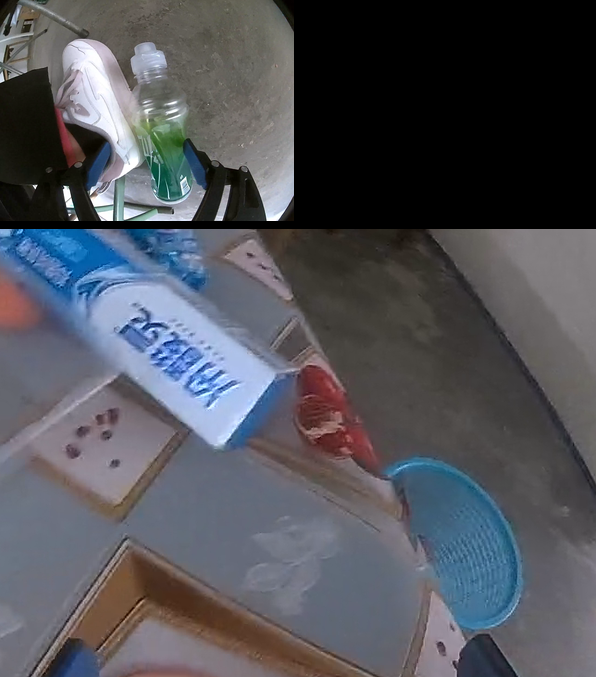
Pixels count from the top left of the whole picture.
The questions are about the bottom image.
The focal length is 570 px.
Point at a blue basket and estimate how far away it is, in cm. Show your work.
Pixel: (463, 540)
Edges: (422, 456), (505, 622)
Apparent size = sqrt((505 - 422)**2 + (622 - 456)**2) = 186 px
True size ~ 24.7 cm
Distance = focal length * true size / apparent size = 570 * 24.7 / 186 = 75.7 cm
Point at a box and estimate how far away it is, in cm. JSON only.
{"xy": [128, 308], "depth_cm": 25.7}
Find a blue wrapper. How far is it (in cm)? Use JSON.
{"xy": [156, 234], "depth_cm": 30.3}
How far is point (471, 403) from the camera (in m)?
1.316
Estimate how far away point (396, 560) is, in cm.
28.7
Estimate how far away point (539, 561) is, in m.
1.120
